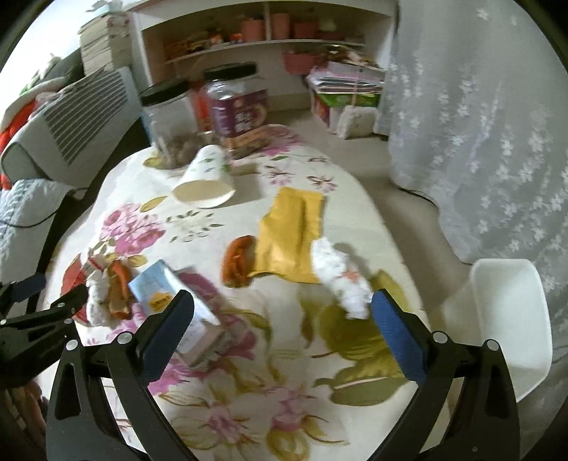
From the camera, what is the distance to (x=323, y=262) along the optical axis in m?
0.208

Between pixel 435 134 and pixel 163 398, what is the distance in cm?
76.1

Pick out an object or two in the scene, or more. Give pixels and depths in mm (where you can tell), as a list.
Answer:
- tipped paper cup [205, 177]: 258 mm
- light-blue carton [170, 298]
- orange peel [240, 260]: 222 mm
- white crumpled wrapper [341, 280]: 194 mm
- white lace curtain [490, 124]
- sofa [67, 117]

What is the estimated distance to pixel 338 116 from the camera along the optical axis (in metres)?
0.851

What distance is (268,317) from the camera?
0.657 ft

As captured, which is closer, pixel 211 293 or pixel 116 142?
pixel 211 293

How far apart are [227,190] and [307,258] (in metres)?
0.137

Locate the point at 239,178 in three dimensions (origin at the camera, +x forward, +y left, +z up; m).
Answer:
(0.330, 0.071, 0.082)

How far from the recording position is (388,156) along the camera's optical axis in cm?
80.6

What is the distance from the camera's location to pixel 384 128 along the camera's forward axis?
83.1cm

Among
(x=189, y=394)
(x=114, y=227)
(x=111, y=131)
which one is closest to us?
(x=189, y=394)

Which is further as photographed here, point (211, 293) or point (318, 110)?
point (318, 110)

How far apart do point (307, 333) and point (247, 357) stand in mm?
60

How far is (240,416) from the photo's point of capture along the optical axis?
137 millimetres

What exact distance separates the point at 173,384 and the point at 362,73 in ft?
3.519

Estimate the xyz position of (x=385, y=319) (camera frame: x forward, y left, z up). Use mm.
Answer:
(91, -49, -43)

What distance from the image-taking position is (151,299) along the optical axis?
7.03 inches

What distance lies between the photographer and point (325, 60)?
71.5 cm
